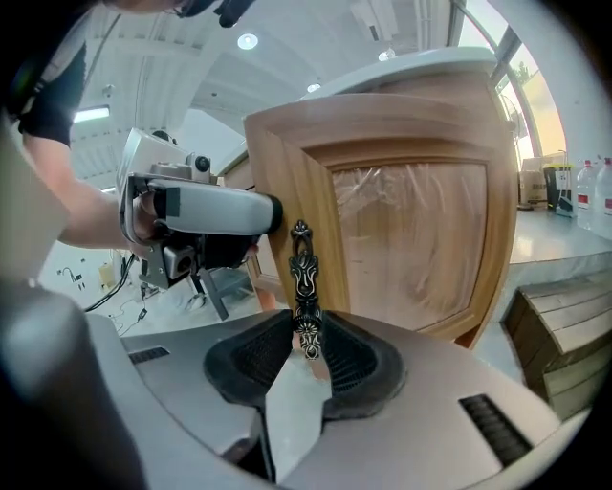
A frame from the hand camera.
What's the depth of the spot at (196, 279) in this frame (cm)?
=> 126.9 cm
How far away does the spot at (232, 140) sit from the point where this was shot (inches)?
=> 140.1 in
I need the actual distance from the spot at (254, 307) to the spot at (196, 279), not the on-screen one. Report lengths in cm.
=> 81.8 cm
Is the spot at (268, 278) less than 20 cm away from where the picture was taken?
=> No
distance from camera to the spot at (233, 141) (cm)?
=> 359.6 cm
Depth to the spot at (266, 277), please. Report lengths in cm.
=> 40.7 cm
